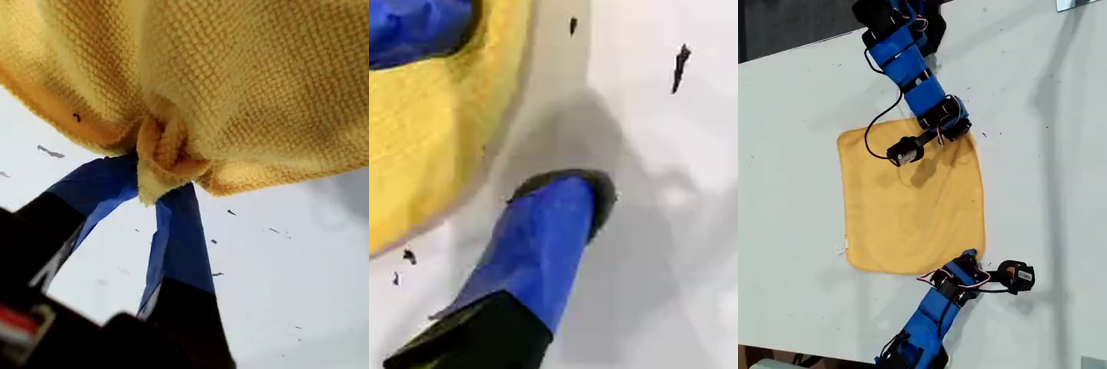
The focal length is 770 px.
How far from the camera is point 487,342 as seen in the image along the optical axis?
96 millimetres

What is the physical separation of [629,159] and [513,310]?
6.7 cm

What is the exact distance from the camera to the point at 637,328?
0.174 meters

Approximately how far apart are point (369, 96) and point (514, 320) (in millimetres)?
100

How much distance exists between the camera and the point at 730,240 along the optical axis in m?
0.157

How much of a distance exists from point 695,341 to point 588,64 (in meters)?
0.063

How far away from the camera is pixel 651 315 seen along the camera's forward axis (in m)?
0.171

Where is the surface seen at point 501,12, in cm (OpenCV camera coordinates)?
(-1.1, -3.6, 16.0)

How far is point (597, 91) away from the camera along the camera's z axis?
0.162 m

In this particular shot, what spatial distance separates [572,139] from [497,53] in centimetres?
2.5

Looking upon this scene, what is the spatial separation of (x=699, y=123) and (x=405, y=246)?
0.086 m

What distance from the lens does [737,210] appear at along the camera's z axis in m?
0.155

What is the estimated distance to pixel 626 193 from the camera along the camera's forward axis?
16.5 centimetres

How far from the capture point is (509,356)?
98mm

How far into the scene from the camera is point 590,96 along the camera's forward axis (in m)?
0.164

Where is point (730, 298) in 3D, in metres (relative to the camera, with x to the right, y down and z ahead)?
(0.037, 0.024, 0.161)

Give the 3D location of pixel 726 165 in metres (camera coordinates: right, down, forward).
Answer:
(0.035, -0.004, 0.153)
